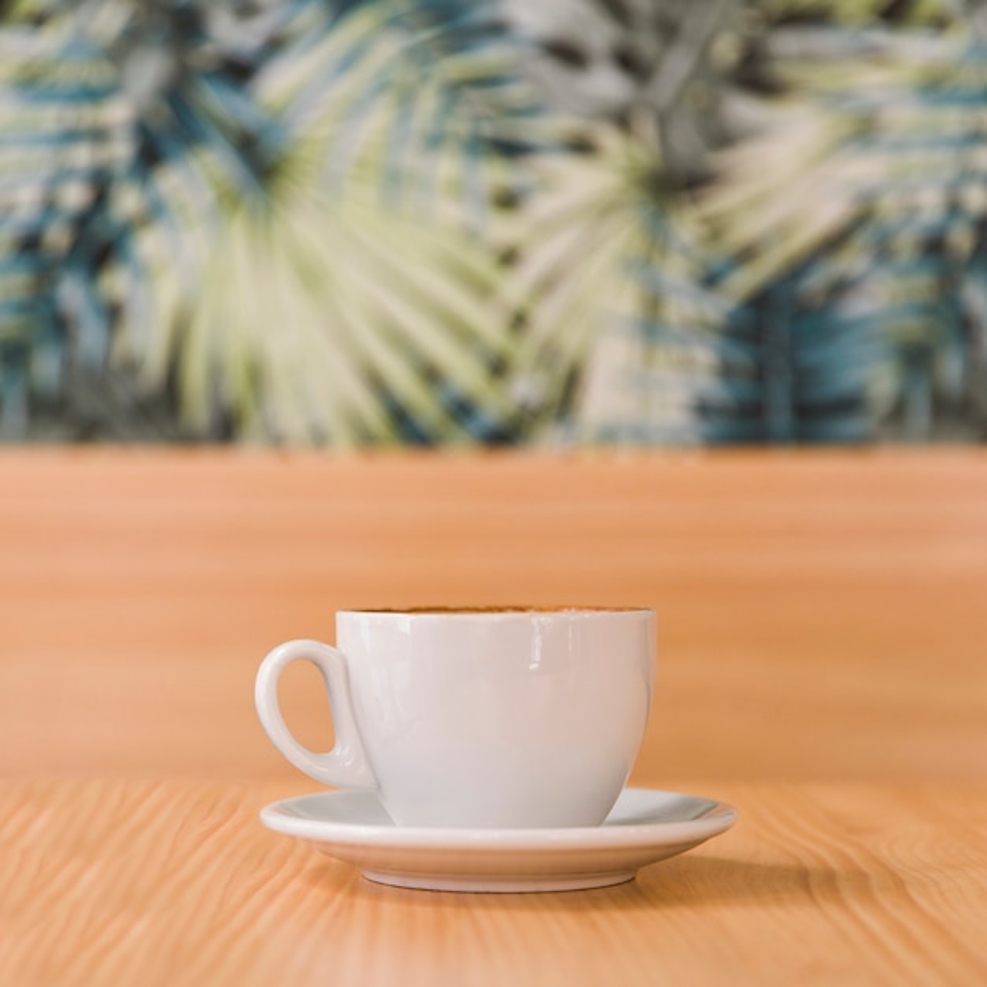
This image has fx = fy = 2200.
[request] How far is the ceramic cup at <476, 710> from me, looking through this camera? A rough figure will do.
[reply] approximately 69 cm
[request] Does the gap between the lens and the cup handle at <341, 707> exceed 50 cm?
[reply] yes
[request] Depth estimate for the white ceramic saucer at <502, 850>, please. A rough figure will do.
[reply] approximately 65 cm
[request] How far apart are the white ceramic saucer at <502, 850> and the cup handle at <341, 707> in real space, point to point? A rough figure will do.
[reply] approximately 10 cm
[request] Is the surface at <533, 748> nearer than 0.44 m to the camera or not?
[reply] no
